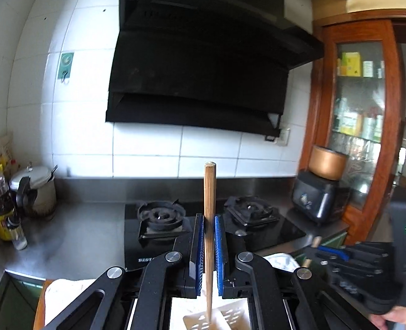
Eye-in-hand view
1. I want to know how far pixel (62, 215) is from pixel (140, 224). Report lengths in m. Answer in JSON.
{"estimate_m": 0.396}
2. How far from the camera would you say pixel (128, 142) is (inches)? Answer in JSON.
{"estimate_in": 33.3}
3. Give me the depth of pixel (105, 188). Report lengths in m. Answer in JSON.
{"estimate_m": 0.832}
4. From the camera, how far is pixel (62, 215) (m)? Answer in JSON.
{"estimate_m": 0.645}
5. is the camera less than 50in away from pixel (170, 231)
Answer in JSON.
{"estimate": true}
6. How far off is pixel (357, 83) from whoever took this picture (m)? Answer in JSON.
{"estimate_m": 0.820}
